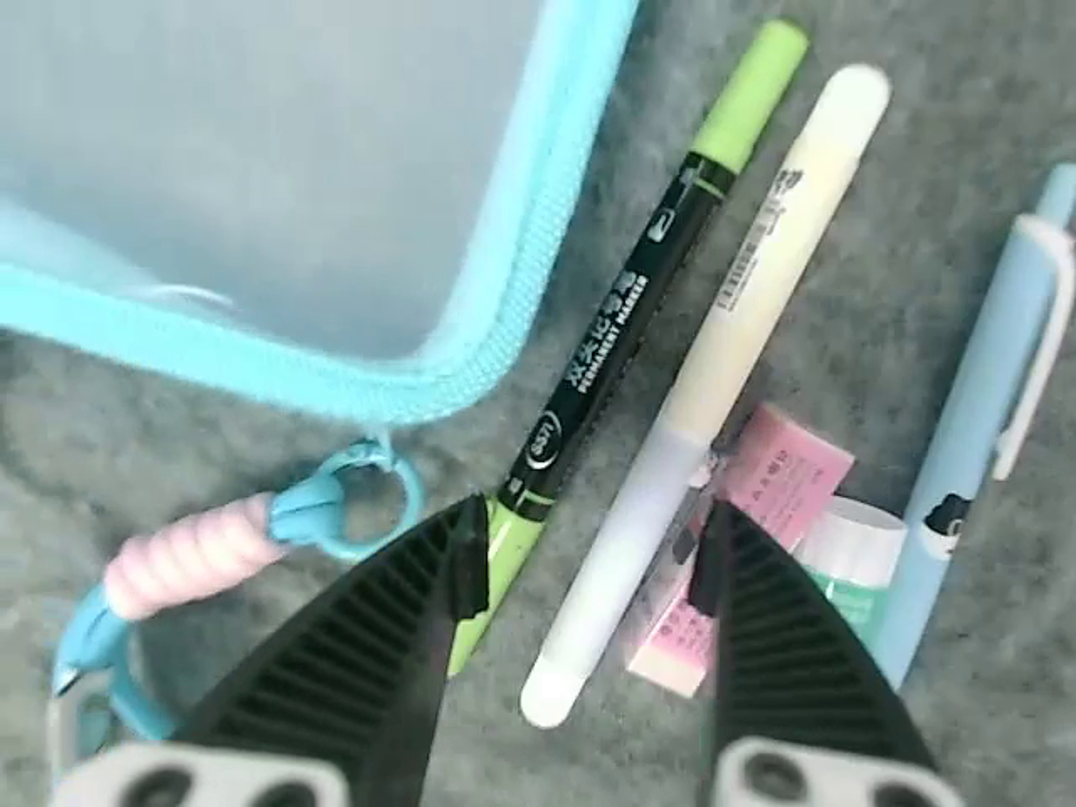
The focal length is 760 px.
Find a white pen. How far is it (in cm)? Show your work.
Location: (819, 167)
Endpoints: (530, 722), (871, 67)
Apparent size = √((871 − 530)² + (722 − 67)²) = 738 px
Physical size ≈ 14.7 cm
Distance from the camera = focal length × physical size / apparent size = 760 × 14.7 / 738 = 15.1 cm
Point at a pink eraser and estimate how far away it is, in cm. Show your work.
Location: (782, 478)
Endpoints: (737, 449), (825, 505)
Apparent size = √((825 − 737)² + (505 − 449)²) = 104 px
Physical size ≈ 1.9 cm
Distance from the camera = focal length × physical size / apparent size = 760 × 1.9 / 104 = 13.9 cm
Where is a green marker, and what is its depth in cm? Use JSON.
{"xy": [737, 118], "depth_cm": 13.8}
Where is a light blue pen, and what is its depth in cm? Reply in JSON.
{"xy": [1021, 323], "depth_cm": 14.7}
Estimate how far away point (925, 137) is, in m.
0.144
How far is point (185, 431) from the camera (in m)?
0.153
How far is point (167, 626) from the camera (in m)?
0.163
